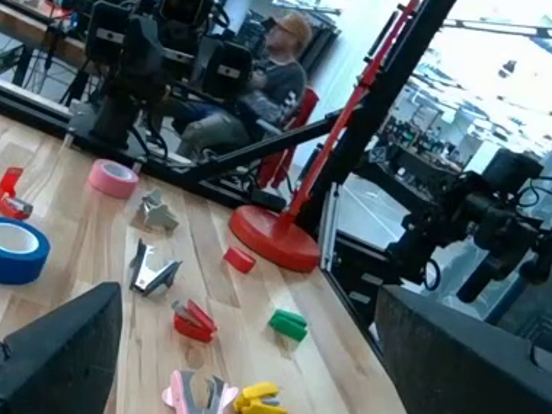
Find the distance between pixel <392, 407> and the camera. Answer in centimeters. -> Approximately 46.5 centimeters.
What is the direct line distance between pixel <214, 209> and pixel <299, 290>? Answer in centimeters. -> Approximately 19.7 centimeters.
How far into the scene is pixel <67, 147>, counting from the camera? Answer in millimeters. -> Approximately 611 millimeters.
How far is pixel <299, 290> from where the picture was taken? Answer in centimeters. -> Approximately 60.1 centimeters.
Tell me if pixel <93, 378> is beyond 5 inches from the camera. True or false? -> False.
